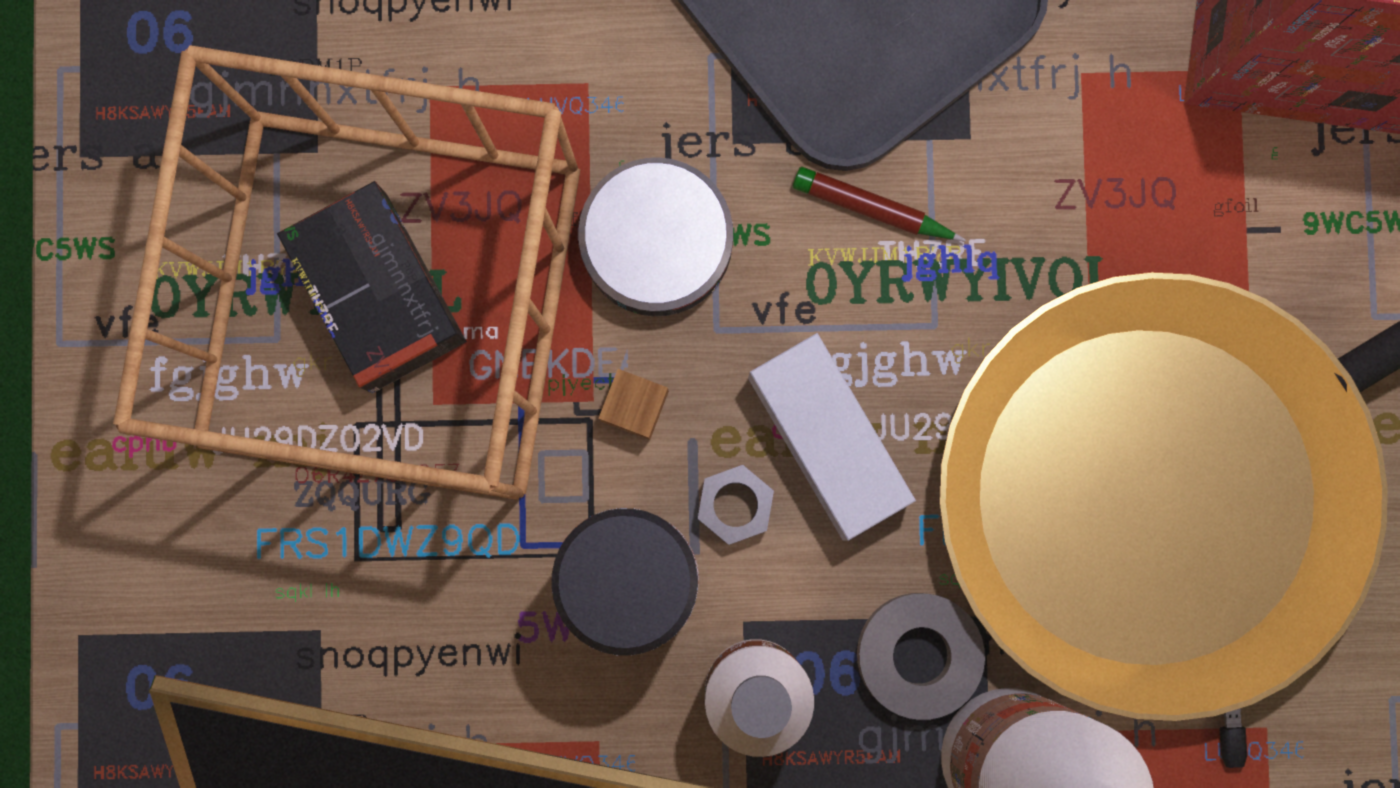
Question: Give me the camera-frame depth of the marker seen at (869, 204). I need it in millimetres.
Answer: 1107 millimeters

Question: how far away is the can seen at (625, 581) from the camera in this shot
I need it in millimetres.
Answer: 996 millimeters

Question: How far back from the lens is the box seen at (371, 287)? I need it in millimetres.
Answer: 1072 millimeters

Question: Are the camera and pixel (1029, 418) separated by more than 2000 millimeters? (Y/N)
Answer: N

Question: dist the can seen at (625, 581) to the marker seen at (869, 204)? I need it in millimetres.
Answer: 264 millimeters

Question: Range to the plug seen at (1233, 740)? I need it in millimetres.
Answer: 1088 millimeters

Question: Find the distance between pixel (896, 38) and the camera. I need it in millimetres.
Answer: 1125 millimeters

